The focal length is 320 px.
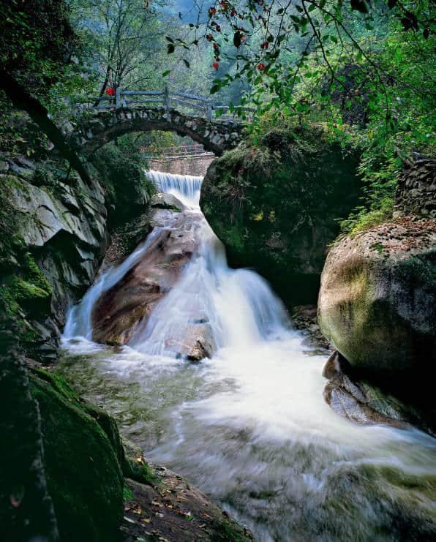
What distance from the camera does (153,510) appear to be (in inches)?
80.7

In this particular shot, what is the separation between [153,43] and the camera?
1670cm

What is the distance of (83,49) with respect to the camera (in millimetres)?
11523

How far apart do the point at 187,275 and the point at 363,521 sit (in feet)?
23.5

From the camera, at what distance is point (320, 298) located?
507 cm

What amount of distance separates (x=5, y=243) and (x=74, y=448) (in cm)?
542

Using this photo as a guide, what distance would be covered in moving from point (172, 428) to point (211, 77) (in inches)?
2053

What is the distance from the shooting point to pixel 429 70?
6.05 metres

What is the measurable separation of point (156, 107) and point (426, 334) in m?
11.5

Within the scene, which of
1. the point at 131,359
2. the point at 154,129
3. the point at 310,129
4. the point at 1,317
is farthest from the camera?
the point at 154,129

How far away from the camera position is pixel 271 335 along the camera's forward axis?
8117mm

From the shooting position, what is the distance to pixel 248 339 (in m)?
7.81

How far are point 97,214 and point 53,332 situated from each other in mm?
4760

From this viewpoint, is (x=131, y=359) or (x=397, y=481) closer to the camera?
(x=397, y=481)

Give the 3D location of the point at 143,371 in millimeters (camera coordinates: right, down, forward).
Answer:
(-1418, 1928, 6141)

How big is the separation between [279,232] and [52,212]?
228 inches

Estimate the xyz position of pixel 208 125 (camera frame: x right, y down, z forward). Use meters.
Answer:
(-0.34, -5.35, 11.80)

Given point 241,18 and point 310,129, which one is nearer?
point 241,18

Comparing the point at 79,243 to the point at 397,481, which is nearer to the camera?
the point at 397,481

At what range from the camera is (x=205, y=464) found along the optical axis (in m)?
3.65

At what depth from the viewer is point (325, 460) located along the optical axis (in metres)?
3.57

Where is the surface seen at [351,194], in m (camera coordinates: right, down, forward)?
(3.23, -1.84, 7.78)

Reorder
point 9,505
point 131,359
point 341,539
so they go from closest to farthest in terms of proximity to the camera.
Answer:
1. point 9,505
2. point 341,539
3. point 131,359
